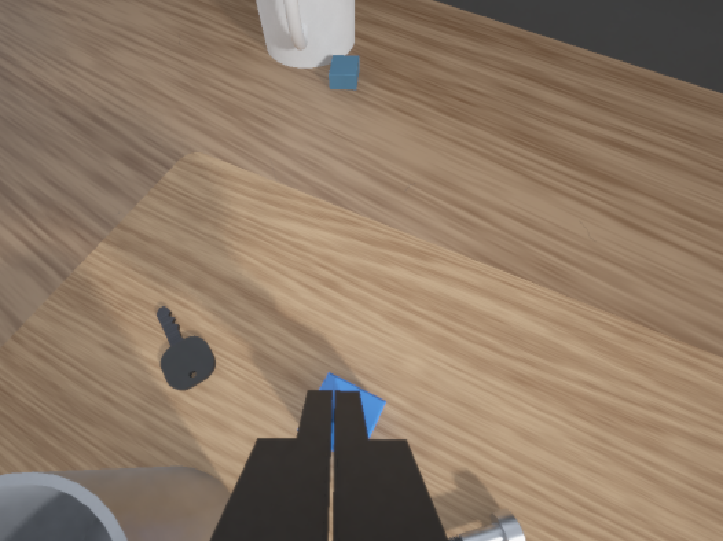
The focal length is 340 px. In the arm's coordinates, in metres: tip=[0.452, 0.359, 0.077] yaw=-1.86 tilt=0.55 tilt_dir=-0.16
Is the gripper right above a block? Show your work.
Block: pixel (344, 72)
Going straight down, the gripper lands at: (334, 414)
Error right in the picture ≈ 0.001 m
Error up in the picture ≈ 0.270 m
Picture right, in the arm's axes = (cos(yaw), sin(yaw)) = (cos(-1.86), sin(-1.86)) = (-0.285, -0.958)
Picture up, in the arm's axes = (-sin(yaw), cos(yaw)) = (0.958, -0.285)
Move = error right × picture right + error up × picture up = 0.001 × (-0.285, -0.958) + 0.270 × (0.958, -0.285) = (0.258, -0.078) m
Goal = tip + move = (0.452, 0.359) + (0.258, -0.078) = (0.710, 0.281) m
Length of the move = √(0.258² + (-0.078)²) = 0.270 m
Lined up (within 0.02 m)? 0.270 ≥ 0.02, so no
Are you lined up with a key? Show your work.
Key: pixel (183, 356)
Going straight down, the gripper lands at: (334, 414)
Error right in the picture ≈ -0.088 m
Error up in the picture ≈ 0.034 m
Picture right, in the arm's axes = (cos(yaw), sin(yaw)) = (cos(-1.86), sin(-1.86)) = (-0.285, -0.958)
Picture up, in the arm's axes = (-sin(yaw), cos(yaw)) = (0.958, -0.285)
Move = error right × picture right + error up × picture up = -0.088 × (-0.285, -0.958) + 0.034 × (0.958, -0.285) = (0.058, 0.075) m
Goal = tip + move = (0.452, 0.359) + (0.058, 0.075) = (0.510, 0.434) m
Length of the move = √(0.058² + 0.075²) = 0.095 m
Lined up (within 0.02 m)? 0.095 ≥ 0.02, so no
